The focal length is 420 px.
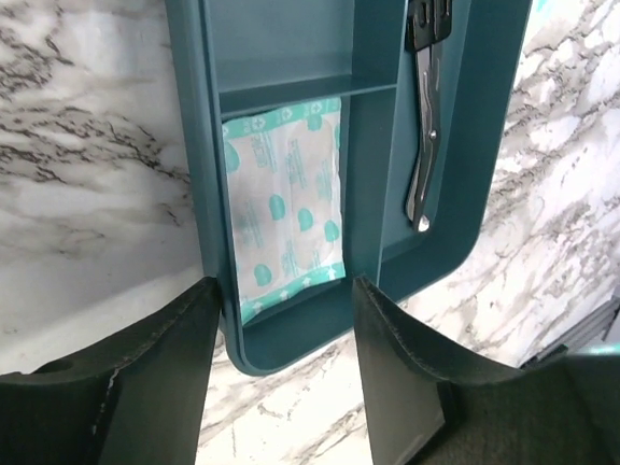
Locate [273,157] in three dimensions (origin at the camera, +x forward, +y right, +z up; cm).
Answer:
(16.1, -1.4, 2.9)

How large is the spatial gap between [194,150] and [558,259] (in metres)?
0.436

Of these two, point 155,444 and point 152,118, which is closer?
point 155,444

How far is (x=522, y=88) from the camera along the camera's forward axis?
0.855 feet

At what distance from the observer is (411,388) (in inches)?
2.84

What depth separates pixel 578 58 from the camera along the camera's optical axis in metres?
0.292

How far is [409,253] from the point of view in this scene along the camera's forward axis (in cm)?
24.6

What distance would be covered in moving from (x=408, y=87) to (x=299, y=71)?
0.063 m

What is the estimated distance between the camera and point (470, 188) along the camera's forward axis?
22.9 centimetres

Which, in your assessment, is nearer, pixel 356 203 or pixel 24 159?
pixel 24 159

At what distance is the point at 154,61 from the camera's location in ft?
0.408

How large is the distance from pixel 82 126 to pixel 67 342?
0.074m

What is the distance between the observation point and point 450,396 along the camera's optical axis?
54 mm

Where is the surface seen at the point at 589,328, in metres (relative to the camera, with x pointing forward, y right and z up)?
(0.687, 0.456, -0.157)

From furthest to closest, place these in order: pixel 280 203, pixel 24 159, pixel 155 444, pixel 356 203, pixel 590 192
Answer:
pixel 590 192 > pixel 356 203 > pixel 280 203 > pixel 24 159 > pixel 155 444

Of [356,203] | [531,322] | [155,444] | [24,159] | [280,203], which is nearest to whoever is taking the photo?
[155,444]

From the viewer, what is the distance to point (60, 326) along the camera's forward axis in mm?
138

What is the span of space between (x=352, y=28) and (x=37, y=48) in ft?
0.351

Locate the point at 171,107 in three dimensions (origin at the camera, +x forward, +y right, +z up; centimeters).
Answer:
(13.3, -4.4, 4.0)

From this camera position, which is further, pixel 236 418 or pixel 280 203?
pixel 236 418

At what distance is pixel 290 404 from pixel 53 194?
17.5 cm

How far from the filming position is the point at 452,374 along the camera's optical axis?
2.63 inches

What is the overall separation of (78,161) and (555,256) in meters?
0.451
